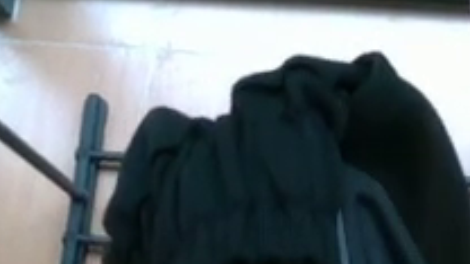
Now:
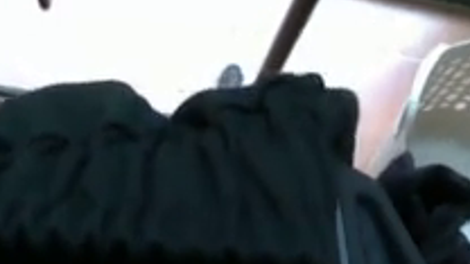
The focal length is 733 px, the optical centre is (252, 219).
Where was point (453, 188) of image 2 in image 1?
out of view
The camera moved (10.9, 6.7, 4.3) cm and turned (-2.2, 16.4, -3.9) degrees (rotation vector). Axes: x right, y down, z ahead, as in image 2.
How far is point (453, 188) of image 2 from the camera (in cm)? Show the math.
Same point in image 1: out of view, so can't triangulate
Depth by eye ≈ 102.2 cm
